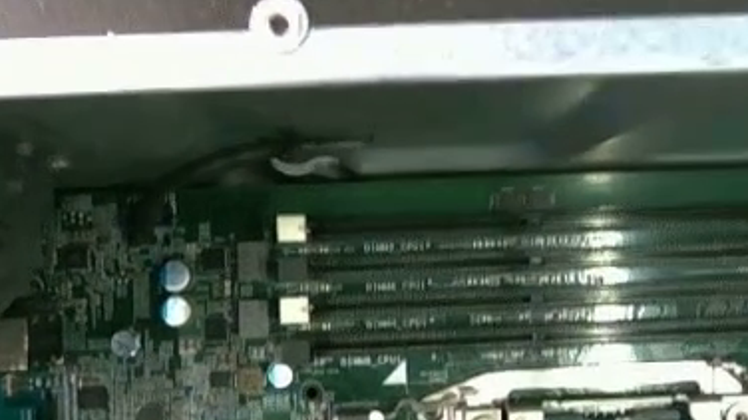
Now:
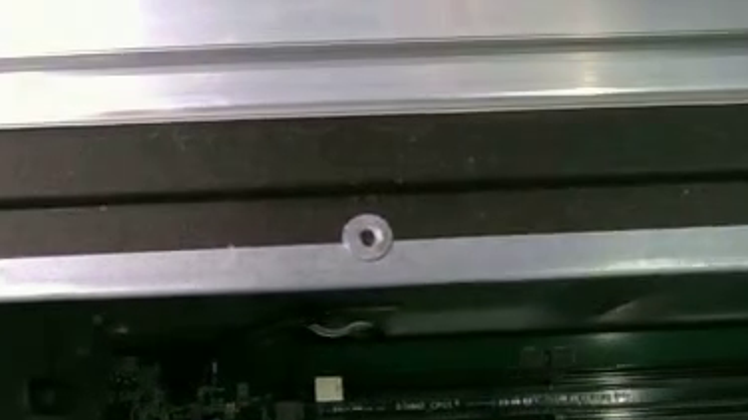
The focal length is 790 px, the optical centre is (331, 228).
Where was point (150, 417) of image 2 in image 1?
[108, 258]
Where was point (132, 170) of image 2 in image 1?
out of view
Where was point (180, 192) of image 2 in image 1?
out of view
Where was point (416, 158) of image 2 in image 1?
out of view
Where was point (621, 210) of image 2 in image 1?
out of view
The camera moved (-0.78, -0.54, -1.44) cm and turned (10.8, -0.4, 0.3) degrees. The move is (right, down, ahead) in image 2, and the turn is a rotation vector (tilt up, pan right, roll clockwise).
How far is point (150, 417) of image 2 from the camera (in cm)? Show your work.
Same point in image 1: (108, 258)
Lens distortion: small
Without the rotation = (108, 258) rotated by (-10.8, 0.4, -0.3) degrees = (109, 411)
Disparity in x = 109 - 150 = -41 px
Pixels from centre = 109 - 331 = -222 px
Depth = (focal length * move right - pixels from centre * move ahead) / disparity = (790 * (-0.78) - (-222) * (-1.44)) / (-41) = (-616.2 - 319.68) / (-41) = -935.88 / (-41) = 22.8 cm
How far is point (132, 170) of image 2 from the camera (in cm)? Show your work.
Same point in image 1: out of view, so can't triangulate
Depth by eye: about 8.3 cm
